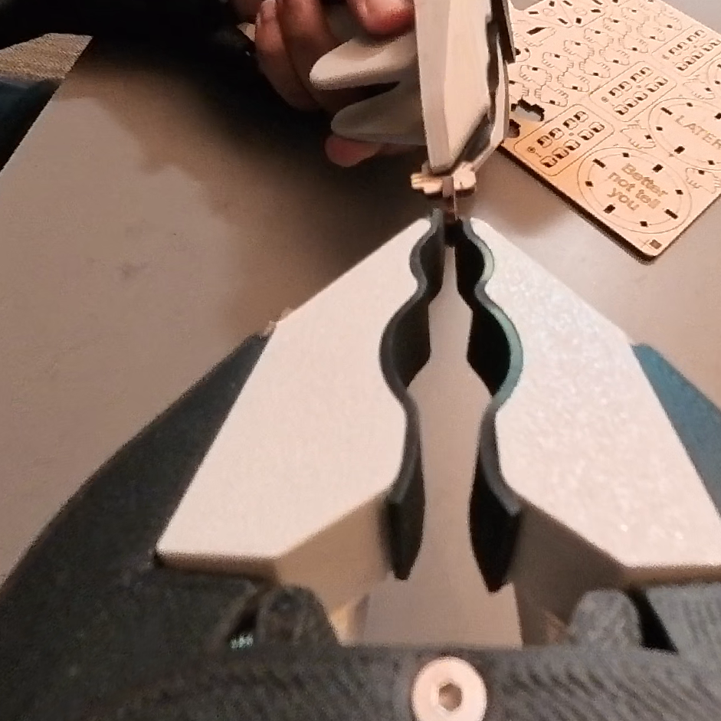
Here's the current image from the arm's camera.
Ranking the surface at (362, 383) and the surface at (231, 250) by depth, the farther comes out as the surface at (231, 250).
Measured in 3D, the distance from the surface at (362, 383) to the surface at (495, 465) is 0.022 meters.
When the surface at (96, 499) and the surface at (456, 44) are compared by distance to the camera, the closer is the surface at (96, 499).
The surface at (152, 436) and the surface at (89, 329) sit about 0.158 meters from each other.
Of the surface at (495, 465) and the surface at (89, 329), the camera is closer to the surface at (495, 465).
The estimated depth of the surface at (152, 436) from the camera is 0.085 meters.
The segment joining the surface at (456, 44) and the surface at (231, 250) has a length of 0.121 meters.
